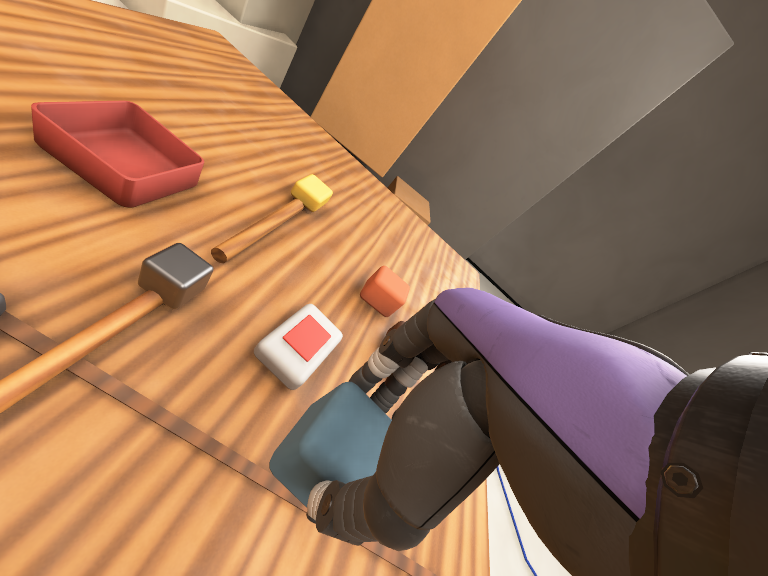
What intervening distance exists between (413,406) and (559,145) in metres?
2.059

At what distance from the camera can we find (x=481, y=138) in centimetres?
174.4

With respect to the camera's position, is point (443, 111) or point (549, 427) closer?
point (549, 427)

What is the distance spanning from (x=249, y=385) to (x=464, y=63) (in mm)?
1470

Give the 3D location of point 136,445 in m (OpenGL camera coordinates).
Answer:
(-0.173, -0.110, -0.203)

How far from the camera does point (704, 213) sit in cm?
237.2

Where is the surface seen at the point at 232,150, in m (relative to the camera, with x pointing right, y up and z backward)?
(-0.239, 0.217, -0.458)

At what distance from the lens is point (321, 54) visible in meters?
1.714

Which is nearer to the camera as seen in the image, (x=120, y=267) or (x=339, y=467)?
(x=339, y=467)

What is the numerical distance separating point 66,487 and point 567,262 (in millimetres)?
3368

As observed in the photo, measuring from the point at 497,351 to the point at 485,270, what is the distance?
323.1cm

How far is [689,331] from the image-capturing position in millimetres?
2551

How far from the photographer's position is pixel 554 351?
0.063m

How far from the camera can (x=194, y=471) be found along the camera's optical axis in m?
0.214

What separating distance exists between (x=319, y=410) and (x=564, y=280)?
3.383 metres

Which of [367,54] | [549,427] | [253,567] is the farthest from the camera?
[367,54]

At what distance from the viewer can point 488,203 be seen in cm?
193.4

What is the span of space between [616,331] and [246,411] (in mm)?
3865

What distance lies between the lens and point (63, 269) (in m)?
0.235

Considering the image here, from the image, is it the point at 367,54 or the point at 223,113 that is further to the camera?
the point at 367,54

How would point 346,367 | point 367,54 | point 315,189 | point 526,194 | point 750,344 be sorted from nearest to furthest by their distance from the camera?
point 346,367
point 315,189
point 367,54
point 526,194
point 750,344

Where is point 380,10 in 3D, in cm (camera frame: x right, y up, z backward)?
(-1.4, 108.8, -113.9)

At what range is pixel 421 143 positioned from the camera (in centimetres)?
183.9
